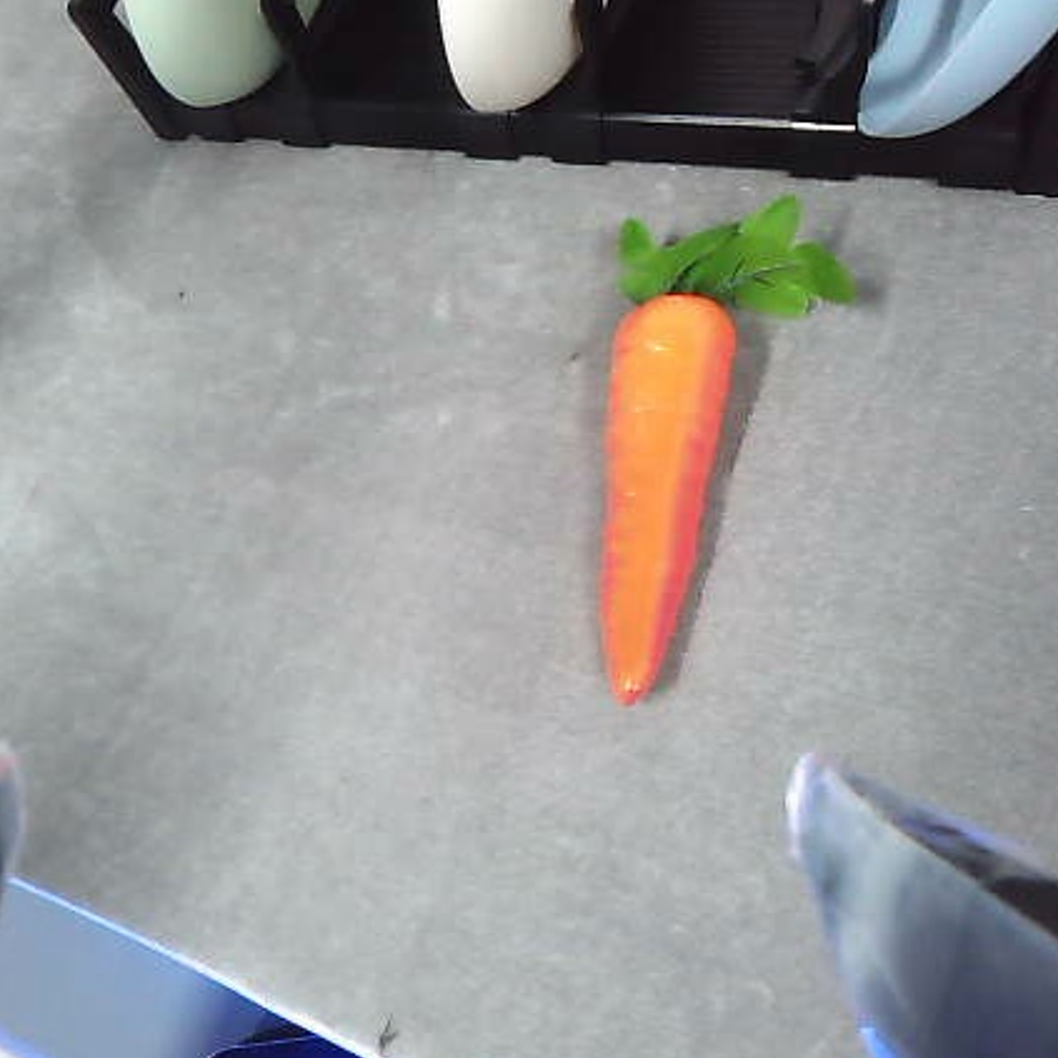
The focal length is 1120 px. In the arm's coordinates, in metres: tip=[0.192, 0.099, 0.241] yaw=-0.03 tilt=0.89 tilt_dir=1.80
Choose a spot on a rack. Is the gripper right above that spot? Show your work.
Rack: pixel (736, 71)
Going straight down, the gripper lands at: (647, 1014)
Offset right in the picture ≈ 0.069 m
Offset up in the picture ≈ 0.343 m
Picture right, in the arm's axes = (cos(yaw), sin(yaw)) = (cos(-0.03), sin(-0.03)) = (1.000, -0.030)
Picture up, in the arm's axes = (-sin(yaw), cos(yaw)) = (0.030, 1.000)
Move = offset right * picture right + offset up * picture up = 0.069 * (1.000, -0.030) + 0.343 * (0.030, 1.000) = (0.079, 0.341) m
Goal = tip + move = (0.192, 0.099) + (0.079, 0.341) = (0.271, 0.440) m
Distance to move = sqrt(0.079^2 + 0.341^2) = 0.350 m
Lined up (within 0.02 m)? 0.350 >= 0.02, so no
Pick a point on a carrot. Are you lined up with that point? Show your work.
Carrot: pixel (676, 336)
Going straight down, the gripper lands at: (647, 1014)
Offset right in the picture ≈ 0.034 m
Offset up in the picture ≈ 0.205 m
Picture right, in the arm's axes = (cos(yaw), sin(yaw)) = (cos(-0.03), sin(-0.03)) = (1.000, -0.030)
Picture up, in the arm's axes = (-sin(yaw), cos(yaw)) = (0.030, 1.000)
Move = offset right * picture right + offset up * picture up = 0.034 * (1.000, -0.030) + 0.205 * (0.030, 1.000) = (0.040, 0.204) m
Goal = tip + move = (0.192, 0.099) + (0.040, 0.204) = (0.232, 0.303) m
Distance to move = sqrt(0.040^2 + 0.204^2) = 0.208 m
Lined up (within 0.02 m)? 0.208 >= 0.02, so no
